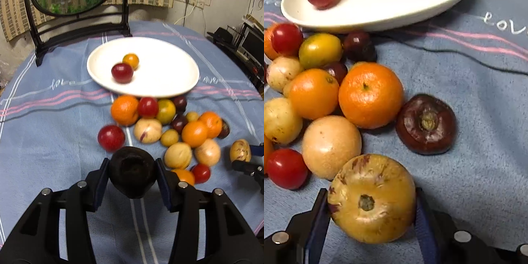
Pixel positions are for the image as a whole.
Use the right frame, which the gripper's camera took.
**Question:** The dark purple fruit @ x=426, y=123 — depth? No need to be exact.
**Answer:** 15 centimeters.

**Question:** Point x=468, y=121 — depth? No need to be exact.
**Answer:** 16 centimeters.

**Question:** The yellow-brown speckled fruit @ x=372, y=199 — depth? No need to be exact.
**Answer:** 10 centimeters.

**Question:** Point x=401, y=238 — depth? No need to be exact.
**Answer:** 13 centimeters.

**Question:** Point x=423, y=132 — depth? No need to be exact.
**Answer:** 15 centimeters.

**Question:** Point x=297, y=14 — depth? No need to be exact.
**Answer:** 24 centimeters.

